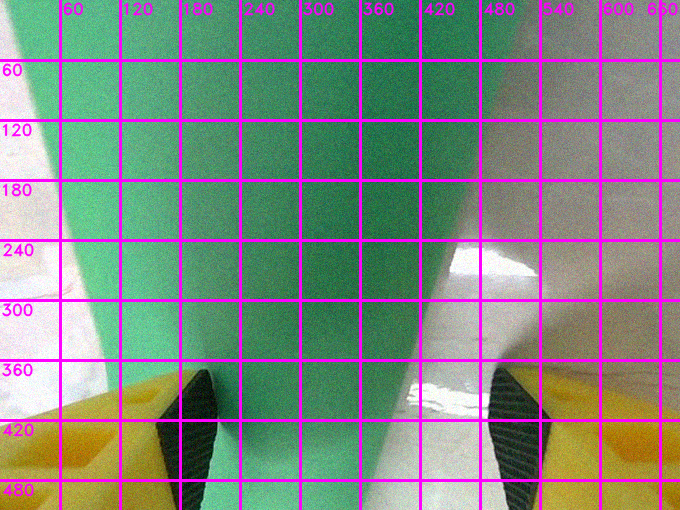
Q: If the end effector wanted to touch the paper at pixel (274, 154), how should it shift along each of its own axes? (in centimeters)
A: left by 1.3 cm; up by 4.4 cm; forward by 1.0 cm
